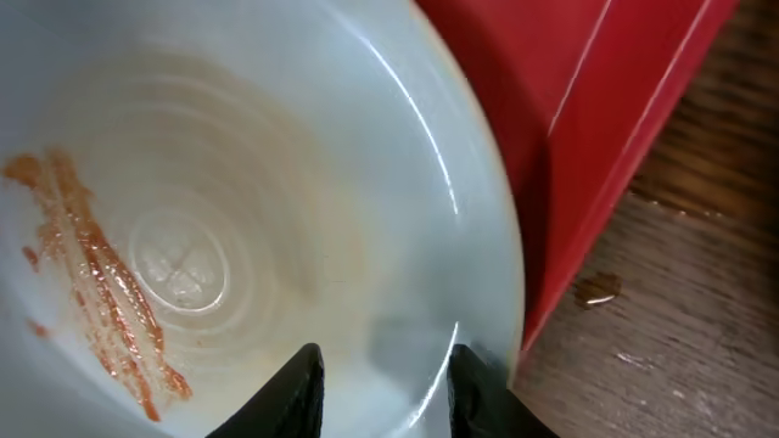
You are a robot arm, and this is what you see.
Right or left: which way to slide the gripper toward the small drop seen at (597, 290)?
right
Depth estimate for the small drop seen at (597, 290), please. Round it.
9 cm
